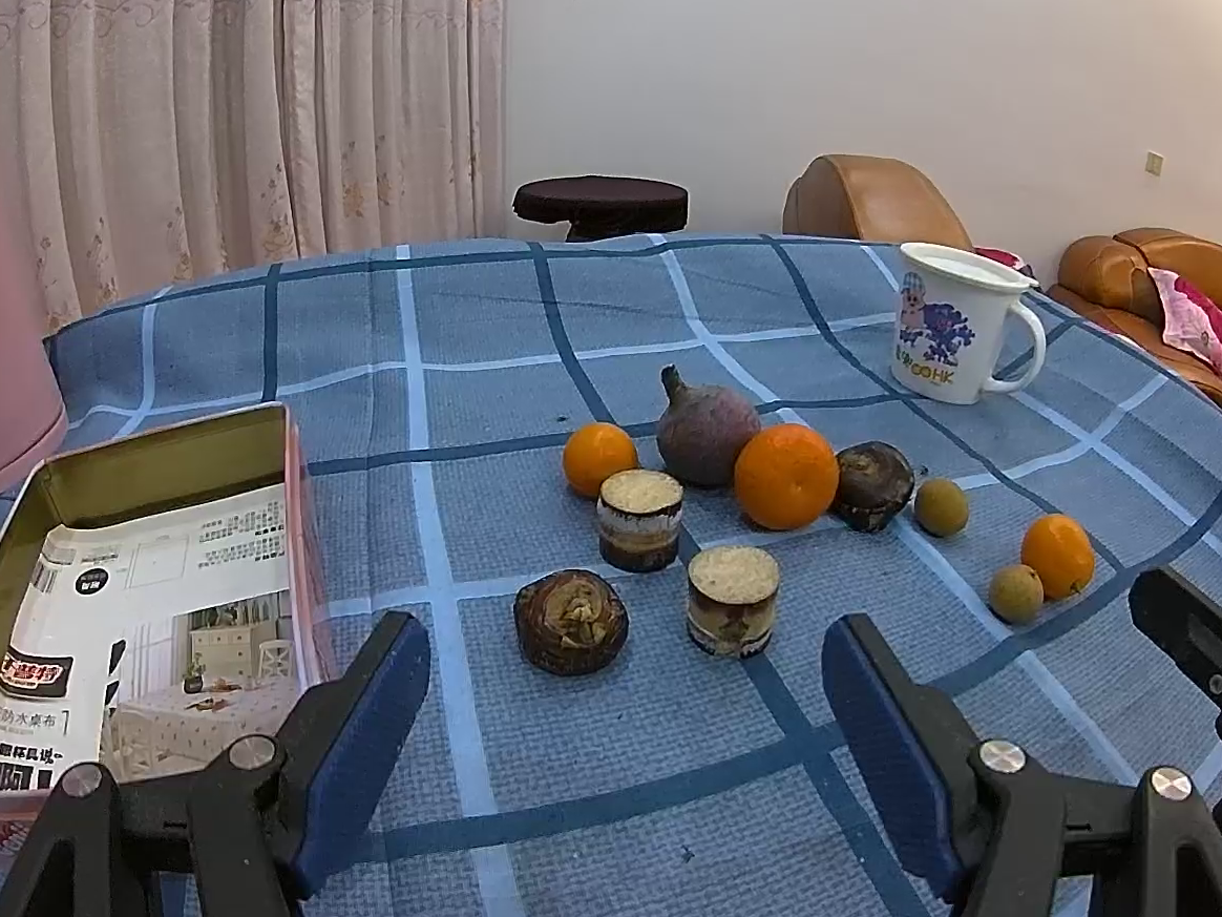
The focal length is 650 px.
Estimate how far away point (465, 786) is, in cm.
17.2
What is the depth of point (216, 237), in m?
1.141
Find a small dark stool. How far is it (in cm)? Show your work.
Pixel: (601, 209)
Endpoints: (517, 214), (688, 201)
Apparent size = √((688 − 517)² + (214 − 201)²) = 171 px
Physical size ≈ 57.8 cm
Depth = focal length × physical size / apparent size = 650 × 57.8 / 171 = 219.7 cm
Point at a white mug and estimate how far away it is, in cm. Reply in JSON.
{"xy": [956, 294], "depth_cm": 37.5}
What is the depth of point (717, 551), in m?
0.233
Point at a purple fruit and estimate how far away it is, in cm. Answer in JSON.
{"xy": [706, 426], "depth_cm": 29.3}
